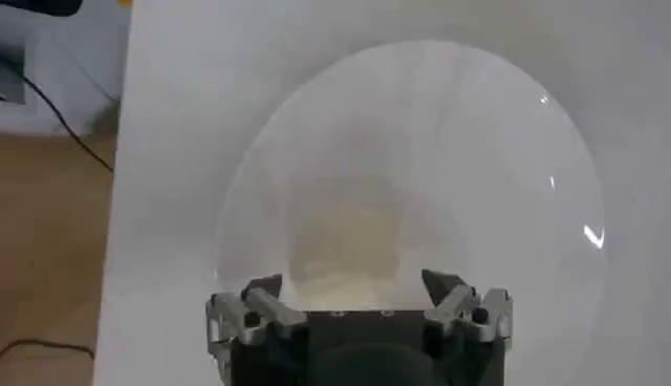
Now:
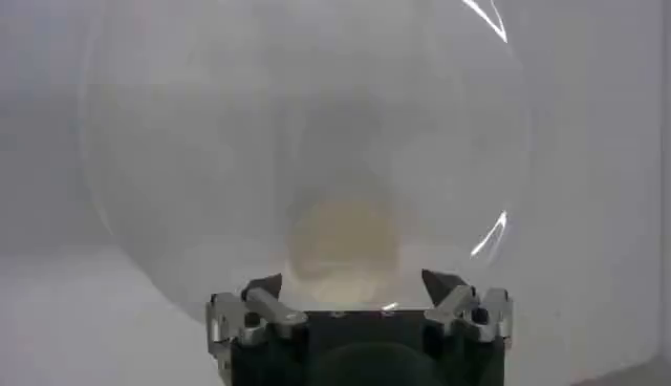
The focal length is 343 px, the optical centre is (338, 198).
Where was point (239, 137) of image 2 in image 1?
[341, 255]
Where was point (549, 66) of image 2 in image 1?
[627, 213]
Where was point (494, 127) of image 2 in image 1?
[568, 270]
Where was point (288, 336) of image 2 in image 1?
on the gripper
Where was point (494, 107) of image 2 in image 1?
[571, 251]
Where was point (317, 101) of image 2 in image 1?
[414, 228]
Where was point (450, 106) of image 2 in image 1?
[531, 245]
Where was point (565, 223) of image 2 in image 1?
[619, 364]
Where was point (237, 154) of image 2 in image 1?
[336, 270]
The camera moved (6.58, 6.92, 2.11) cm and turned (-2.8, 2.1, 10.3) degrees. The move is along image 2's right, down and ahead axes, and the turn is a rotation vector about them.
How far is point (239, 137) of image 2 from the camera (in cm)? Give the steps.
Same point in image 1: (341, 255)
Lens distortion: small
Corrected for the turn = (341, 255) rotated by (2.8, -2.1, -10.3) degrees = (337, 238)
Parallax in y = 238 - 137 = 101 px
Pixels from centre = 238 - 198 = 40 px
Depth = (focal length * move down - pixels from centre * move ahead) / parallax = (343 * 6.92 - 40 * 2.11) / 101 = (2373.56 - 84.4) / 101 = 2289.16 / 101 = 22.7 cm
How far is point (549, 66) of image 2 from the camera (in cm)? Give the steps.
Same point in image 1: (627, 213)
Lens distortion: small
Corrected for the turn = (627, 213) rotated by (2.8, -2.1, -10.3) degrees = (604, 147)
Parallax in y = 147 - 66 = 81 px
Pixels from centre = 147 - 198 = -51 px
Depth = (focal length * move down - pixels from centre * move ahead) / parallax = (343 * 6.92 - (-51) * 2.11) / 81 = (2373.56 - (-107.61)) / 81 = 2481.17 / 81 = 30.6 cm
